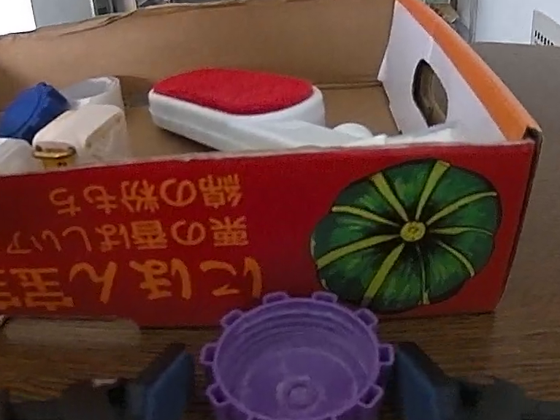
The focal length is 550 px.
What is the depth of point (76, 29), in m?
0.345
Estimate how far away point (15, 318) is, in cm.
20.0
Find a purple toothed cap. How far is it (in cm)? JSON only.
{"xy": [297, 373], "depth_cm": 14.3}
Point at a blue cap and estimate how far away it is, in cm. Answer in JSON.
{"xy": [37, 106], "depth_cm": 30.4}
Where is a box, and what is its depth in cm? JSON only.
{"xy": [179, 234], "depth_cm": 16.5}
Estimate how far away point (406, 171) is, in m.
0.151
